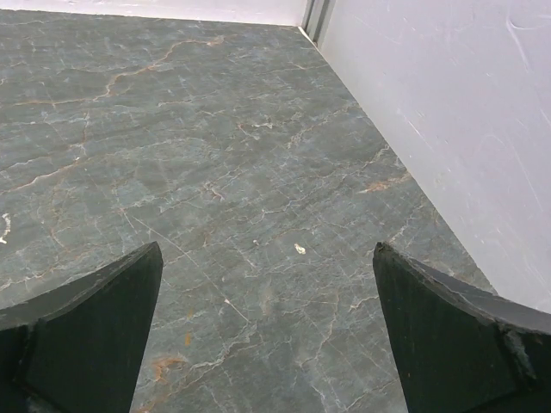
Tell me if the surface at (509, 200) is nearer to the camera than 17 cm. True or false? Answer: False
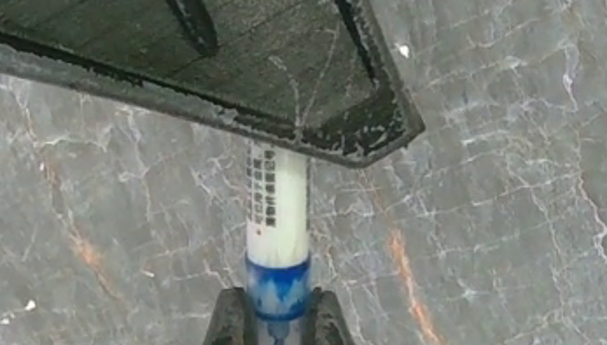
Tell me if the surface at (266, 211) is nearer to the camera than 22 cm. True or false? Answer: True
